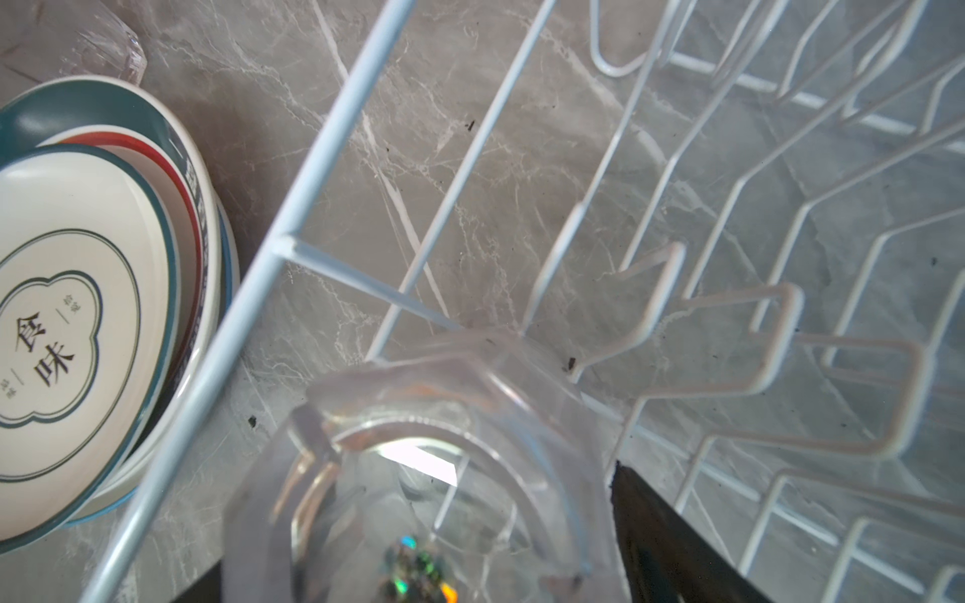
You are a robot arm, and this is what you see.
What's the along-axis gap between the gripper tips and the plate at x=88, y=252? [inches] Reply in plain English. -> Roughly 4.3in ahead of the tips.
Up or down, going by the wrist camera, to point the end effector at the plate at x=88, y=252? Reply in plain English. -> Move up in the image.
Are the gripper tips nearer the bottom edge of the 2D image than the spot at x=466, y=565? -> No.
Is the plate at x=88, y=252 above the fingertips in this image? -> Yes.
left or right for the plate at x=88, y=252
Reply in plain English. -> I'd say left.
